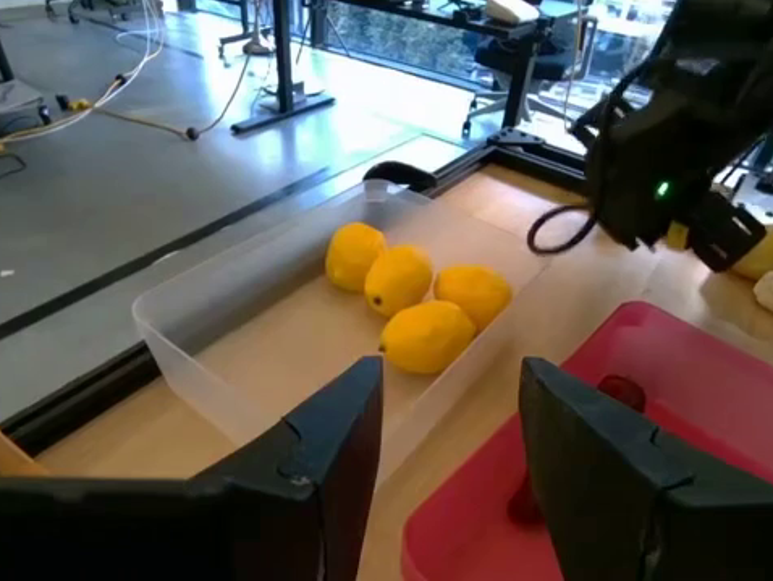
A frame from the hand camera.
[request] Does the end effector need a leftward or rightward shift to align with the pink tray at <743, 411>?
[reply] right
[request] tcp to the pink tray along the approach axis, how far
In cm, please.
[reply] 19.9 cm
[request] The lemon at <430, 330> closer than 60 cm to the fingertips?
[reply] yes
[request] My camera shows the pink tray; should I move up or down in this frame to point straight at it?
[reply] down
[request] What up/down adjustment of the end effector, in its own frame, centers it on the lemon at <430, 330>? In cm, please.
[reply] 9.5 cm down
